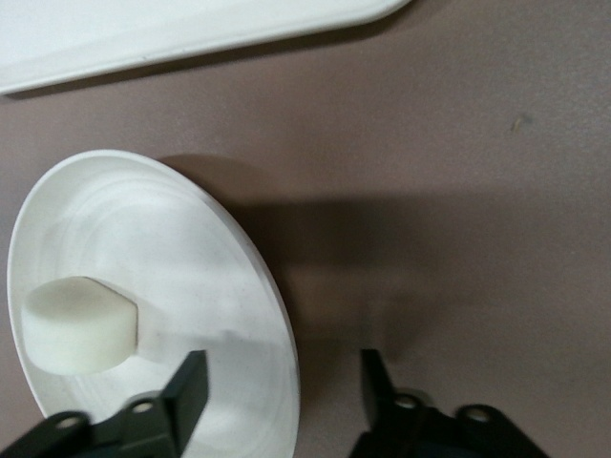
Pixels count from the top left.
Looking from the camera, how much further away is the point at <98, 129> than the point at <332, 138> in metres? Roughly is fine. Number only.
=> 0.06
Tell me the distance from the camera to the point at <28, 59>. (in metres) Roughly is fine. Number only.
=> 0.21
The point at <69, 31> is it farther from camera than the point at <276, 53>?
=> Yes
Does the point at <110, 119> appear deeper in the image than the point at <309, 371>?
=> Yes
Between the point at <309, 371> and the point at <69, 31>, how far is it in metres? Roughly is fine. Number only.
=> 0.21
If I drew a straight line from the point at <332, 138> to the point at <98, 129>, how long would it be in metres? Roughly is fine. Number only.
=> 0.14
